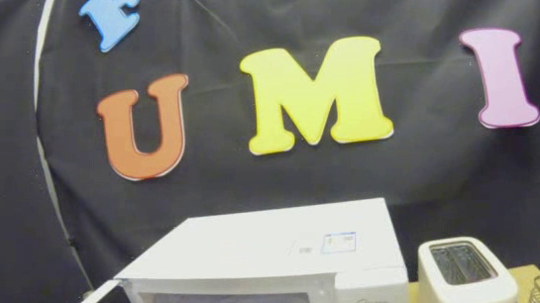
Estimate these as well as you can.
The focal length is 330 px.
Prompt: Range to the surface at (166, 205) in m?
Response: 0.870 m

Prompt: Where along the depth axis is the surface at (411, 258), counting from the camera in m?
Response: 0.693 m

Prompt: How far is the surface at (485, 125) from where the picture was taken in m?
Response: 0.634 m

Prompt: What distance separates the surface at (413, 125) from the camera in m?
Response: 0.697 m

